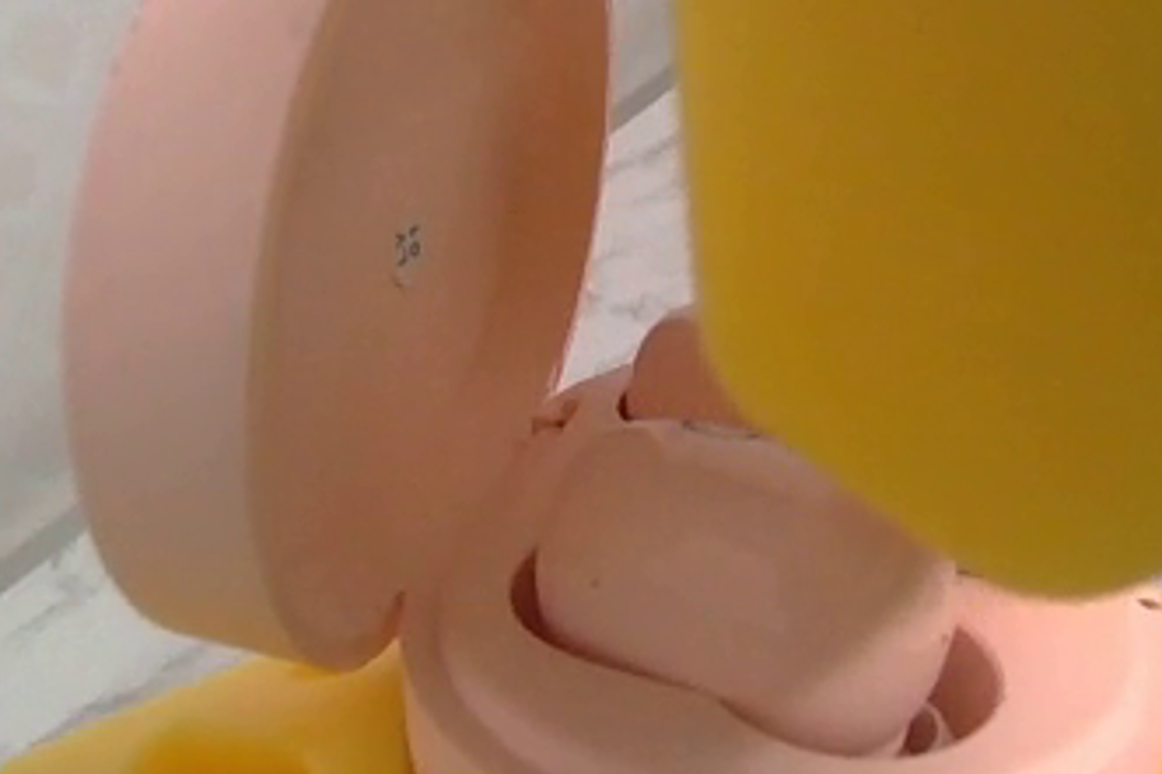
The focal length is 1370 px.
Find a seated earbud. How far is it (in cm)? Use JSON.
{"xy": [705, 565], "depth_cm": 6.3}
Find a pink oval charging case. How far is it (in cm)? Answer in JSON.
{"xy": [334, 232], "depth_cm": 6.9}
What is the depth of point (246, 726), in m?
0.068
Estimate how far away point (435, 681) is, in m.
0.062
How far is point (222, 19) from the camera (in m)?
0.052
